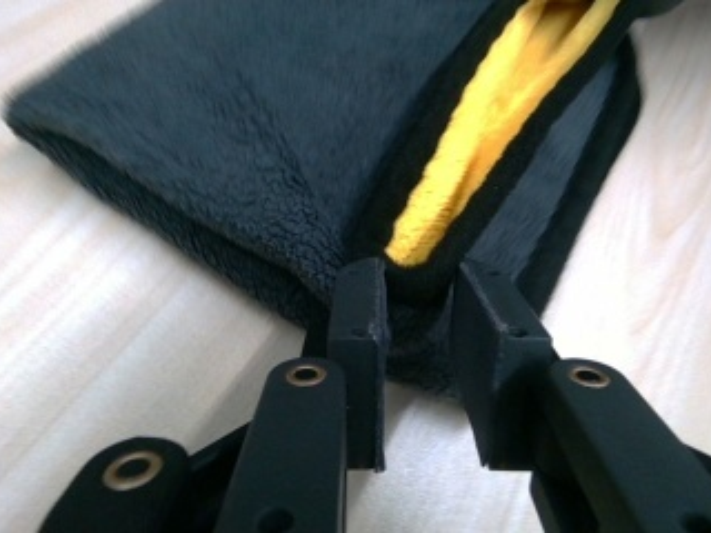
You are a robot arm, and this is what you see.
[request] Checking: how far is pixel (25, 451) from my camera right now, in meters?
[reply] 0.112 meters
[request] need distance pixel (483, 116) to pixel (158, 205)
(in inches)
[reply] 3.6 inches
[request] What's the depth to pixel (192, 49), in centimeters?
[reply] 15.0 centimeters
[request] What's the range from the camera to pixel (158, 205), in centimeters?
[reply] 13.5 centimeters
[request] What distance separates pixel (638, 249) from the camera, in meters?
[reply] 0.168 meters
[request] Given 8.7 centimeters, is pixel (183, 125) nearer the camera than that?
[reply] no
